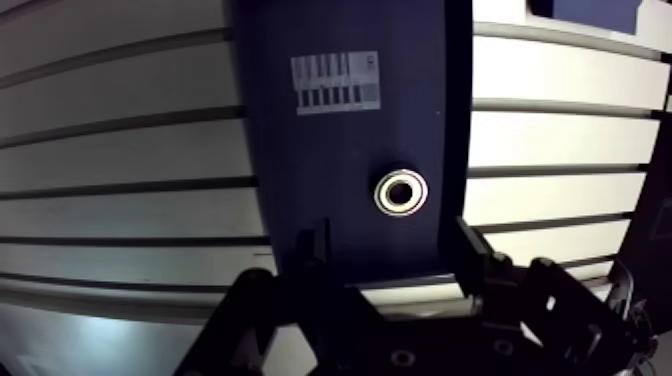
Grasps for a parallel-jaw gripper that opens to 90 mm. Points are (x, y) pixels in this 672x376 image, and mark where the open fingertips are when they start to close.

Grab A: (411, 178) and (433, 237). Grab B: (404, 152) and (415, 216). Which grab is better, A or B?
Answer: B

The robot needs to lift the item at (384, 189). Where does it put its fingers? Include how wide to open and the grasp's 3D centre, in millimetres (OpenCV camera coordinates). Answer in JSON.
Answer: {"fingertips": [[382, 156], [412, 218]], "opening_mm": 53, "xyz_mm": [51, -2, 250]}

